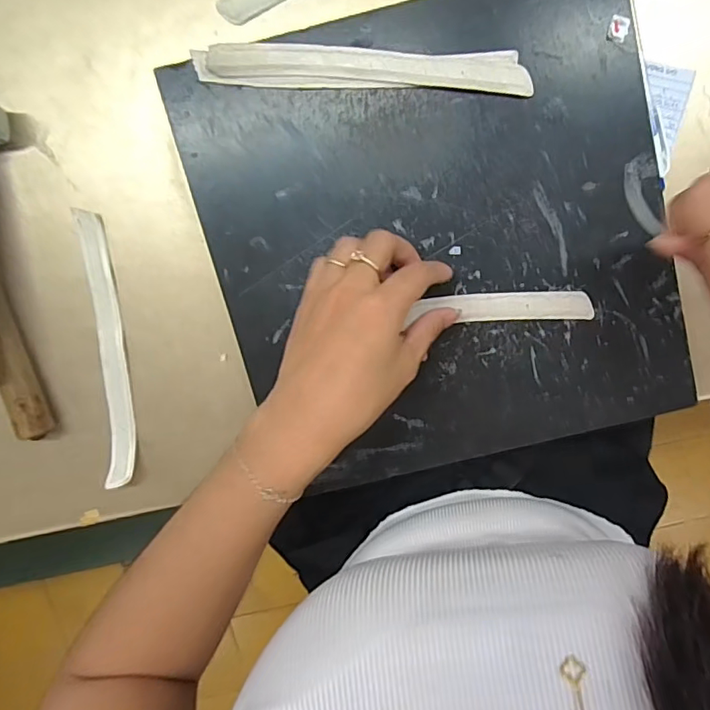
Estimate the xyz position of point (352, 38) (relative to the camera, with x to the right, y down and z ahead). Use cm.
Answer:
(0.1, -20.0, 31.4)

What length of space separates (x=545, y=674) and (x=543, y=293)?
0.719 ft

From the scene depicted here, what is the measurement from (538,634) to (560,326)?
0.196 m

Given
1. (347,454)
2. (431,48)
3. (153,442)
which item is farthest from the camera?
(153,442)

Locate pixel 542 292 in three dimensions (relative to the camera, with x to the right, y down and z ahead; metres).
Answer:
(0.129, -0.043, 0.327)

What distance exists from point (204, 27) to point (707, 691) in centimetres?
44.2

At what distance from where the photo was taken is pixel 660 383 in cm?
32.9

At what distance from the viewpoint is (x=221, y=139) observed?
33.9 centimetres

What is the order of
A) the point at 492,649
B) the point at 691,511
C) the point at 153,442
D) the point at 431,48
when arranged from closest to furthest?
the point at 492,649 < the point at 431,48 < the point at 153,442 < the point at 691,511

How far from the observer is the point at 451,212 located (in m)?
0.328

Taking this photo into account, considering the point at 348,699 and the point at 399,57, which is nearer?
the point at 348,699

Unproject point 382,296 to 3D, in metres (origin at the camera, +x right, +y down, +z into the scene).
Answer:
(0.017, -0.032, 0.269)

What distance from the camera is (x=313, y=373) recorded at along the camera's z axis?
276 millimetres

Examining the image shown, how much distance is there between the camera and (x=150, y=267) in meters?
0.388

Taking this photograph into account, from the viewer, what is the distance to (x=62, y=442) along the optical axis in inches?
16.64

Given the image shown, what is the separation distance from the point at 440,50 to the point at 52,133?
272mm

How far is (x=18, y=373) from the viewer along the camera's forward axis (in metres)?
0.401

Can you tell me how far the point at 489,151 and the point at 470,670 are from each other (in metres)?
0.285

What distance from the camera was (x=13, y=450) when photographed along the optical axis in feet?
1.433

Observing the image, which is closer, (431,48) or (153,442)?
(431,48)

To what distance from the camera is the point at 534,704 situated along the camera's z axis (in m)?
0.189

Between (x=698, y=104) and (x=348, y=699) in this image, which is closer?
(x=348, y=699)

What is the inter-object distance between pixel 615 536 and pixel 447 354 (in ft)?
0.594
